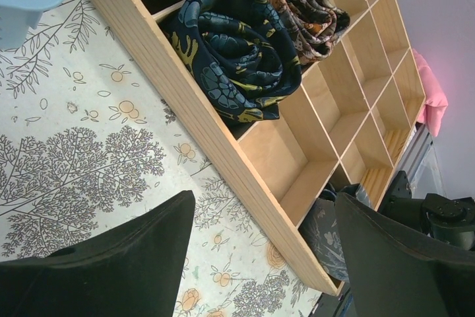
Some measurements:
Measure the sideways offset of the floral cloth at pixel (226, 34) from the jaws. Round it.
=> Left by 3 cm.
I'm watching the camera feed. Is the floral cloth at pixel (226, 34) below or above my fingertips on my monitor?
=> Above.
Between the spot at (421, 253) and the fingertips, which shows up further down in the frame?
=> The spot at (421, 253).
